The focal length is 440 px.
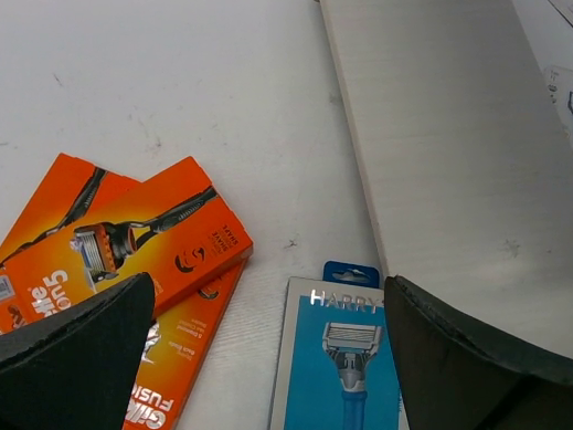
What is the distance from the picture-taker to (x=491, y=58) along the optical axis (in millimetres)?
428

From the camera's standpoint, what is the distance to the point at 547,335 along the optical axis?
1.091ft

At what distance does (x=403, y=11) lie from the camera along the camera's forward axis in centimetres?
43.9

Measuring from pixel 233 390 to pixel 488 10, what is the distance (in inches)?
17.61

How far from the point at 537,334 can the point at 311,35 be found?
1.249 ft

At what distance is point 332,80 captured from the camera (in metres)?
0.483

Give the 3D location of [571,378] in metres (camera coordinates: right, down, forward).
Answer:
(0.043, 0.025, 0.064)

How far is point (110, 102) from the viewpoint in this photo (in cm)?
45.3

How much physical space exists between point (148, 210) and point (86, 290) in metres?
0.080

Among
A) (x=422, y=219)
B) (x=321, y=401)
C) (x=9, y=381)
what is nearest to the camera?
(x=9, y=381)

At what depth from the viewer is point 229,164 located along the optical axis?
438mm

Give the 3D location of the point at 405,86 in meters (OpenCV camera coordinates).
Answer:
(0.111, -0.119, 0.407)

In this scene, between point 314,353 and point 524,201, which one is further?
point 524,201

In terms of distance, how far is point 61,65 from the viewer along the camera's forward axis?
0.464 meters

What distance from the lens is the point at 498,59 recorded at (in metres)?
0.429

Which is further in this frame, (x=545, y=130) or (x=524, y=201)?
(x=545, y=130)

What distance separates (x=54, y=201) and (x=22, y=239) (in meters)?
0.041

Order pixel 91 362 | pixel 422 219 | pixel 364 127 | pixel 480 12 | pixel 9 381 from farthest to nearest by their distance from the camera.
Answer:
pixel 480 12, pixel 364 127, pixel 422 219, pixel 91 362, pixel 9 381

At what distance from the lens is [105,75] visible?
0.464m

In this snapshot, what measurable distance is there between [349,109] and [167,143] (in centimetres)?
18.4

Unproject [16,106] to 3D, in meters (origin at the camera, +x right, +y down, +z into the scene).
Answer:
(-0.277, -0.111, 0.443)

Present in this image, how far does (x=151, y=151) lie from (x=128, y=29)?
158 millimetres

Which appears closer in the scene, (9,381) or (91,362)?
(9,381)
